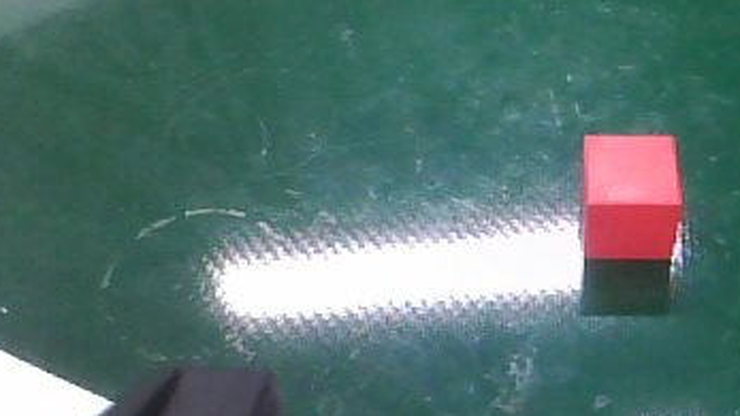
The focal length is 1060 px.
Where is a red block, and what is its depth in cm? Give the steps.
Location: (632, 182)
Edges: (632, 135), (632, 259)
Span in pixels = 259 - 135 = 124 px
Actual span ≈ 4.7 cm
Depth = focal length × actual span / span in pixels = 1060 × 4.7 / 124 = 40.2 cm
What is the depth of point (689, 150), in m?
0.439
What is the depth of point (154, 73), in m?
0.476
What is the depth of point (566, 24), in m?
0.496
